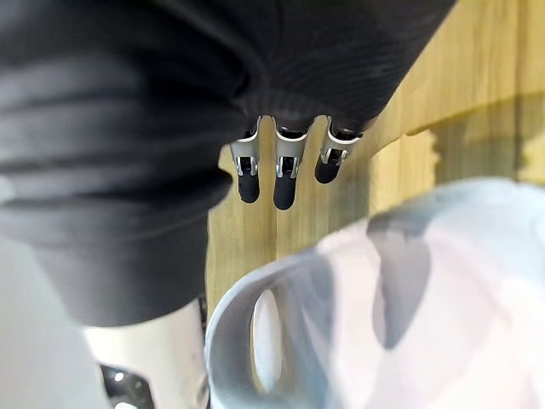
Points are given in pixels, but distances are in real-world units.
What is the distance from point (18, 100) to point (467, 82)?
0.13m

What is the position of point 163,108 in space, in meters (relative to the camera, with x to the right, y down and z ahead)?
(-0.015, -0.016, 0.038)

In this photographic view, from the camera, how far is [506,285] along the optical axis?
0.244ft

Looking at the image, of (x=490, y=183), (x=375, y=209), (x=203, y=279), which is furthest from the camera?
(x=375, y=209)

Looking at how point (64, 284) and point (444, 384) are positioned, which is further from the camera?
point (444, 384)

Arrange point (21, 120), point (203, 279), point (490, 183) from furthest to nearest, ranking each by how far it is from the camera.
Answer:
point (490, 183) → point (203, 279) → point (21, 120)

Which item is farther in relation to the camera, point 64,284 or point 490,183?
point 490,183

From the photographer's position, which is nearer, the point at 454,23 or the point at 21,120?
the point at 21,120

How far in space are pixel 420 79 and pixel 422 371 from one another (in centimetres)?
12.1

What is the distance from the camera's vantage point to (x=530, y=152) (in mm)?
82

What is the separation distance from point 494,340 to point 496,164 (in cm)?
5.9

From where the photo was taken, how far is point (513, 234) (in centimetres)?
7.2

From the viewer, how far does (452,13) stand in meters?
0.09

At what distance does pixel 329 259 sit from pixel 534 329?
3.39 inches

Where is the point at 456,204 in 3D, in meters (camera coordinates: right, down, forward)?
(0.066, -0.004, 0.088)

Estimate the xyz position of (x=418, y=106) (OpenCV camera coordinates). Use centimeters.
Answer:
(6.6, -4.7, 11.0)

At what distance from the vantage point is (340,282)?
14.2 cm

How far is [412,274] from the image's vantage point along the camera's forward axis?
0.11m

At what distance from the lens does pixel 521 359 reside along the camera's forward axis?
7.2cm

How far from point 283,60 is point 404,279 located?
0.328 ft

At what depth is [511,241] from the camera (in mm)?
72

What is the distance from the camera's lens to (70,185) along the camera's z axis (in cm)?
3.8

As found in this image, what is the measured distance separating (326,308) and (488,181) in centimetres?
9.9
